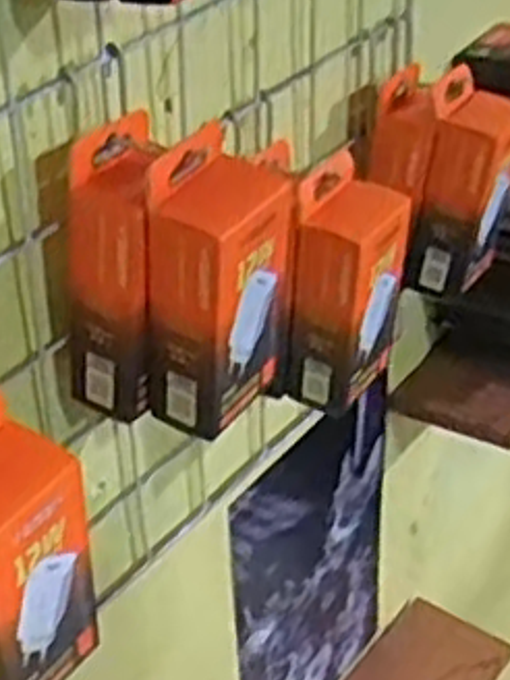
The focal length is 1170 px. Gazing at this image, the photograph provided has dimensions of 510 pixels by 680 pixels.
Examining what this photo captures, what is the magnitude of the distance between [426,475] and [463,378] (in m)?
0.544

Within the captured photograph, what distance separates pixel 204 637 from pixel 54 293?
1.416ft

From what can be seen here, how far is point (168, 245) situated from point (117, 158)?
0.051 metres

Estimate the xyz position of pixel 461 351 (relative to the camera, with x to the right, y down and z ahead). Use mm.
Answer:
(153, 10, 886)

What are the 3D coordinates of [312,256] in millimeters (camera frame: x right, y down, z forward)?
(27, -40, 575)

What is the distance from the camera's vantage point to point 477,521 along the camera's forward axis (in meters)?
1.435

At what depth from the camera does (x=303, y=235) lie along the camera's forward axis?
569 mm

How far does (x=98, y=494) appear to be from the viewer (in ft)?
1.972

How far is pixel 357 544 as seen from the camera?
3.001ft

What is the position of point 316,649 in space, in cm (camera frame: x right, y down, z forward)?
(4.8, 24.1, 89.4)

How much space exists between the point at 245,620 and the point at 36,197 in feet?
1.303

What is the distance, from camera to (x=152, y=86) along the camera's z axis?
54.6 cm

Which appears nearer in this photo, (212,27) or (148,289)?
(148,289)

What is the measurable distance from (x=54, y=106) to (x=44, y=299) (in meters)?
0.083

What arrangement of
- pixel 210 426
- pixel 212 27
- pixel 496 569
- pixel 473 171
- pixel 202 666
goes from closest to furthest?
pixel 210 426
pixel 212 27
pixel 473 171
pixel 202 666
pixel 496 569

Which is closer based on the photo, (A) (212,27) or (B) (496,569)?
(A) (212,27)

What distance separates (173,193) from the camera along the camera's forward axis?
0.472 metres

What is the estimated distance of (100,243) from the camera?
0.480 meters

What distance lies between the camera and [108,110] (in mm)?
504

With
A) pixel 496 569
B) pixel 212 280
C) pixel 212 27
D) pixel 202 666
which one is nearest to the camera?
pixel 212 280

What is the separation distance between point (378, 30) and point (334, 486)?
318mm

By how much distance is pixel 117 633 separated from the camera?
85.9 centimetres

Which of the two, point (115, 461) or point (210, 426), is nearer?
point (210, 426)
